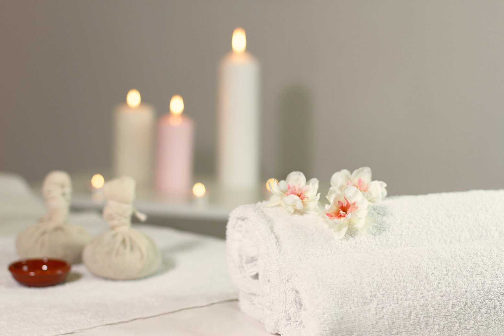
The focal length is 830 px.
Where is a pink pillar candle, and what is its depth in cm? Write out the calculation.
Pixel: (175, 152)
Edge pixels: (174, 195), (177, 95)
Size in the image = sqrt((177 - 174)**2 + (195 - 95)**2) = 100 px
True size ~ 17.0 cm
Distance from the camera = focal length * true size / size in the image = 830 * 17.0 / 100 = 141.1 cm
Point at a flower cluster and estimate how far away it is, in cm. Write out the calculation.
Pixel: (338, 197)
Edge pixels: (272, 193), (381, 199)
Size in the image = sqrt((381 - 272)**2 + (199 - 193)**2) = 109 px
True size ~ 10.8 cm
Distance from the camera = focal length * true size / size in the image = 830 * 10.8 / 109 = 82.2 cm
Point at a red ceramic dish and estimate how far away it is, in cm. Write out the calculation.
Pixel: (40, 271)
Edge pixels: (10, 272), (69, 270)
Size in the image = sqrt((69 - 10)**2 + (272 - 270)**2) = 59 px
True size ~ 6.4 cm
Distance from the camera = focal length * true size / size in the image = 830 * 6.4 / 59 = 90.0 cm
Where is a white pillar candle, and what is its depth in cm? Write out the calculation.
Pixel: (239, 117)
Edge pixels: (239, 28), (239, 189)
Size in the image = 189 - 28 = 161 px
True size ~ 27.5 cm
Distance from the camera = focal length * true size / size in the image = 830 * 27.5 / 161 = 141.8 cm
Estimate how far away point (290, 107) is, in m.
1.554
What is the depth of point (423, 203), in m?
0.834
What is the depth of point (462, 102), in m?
1.327
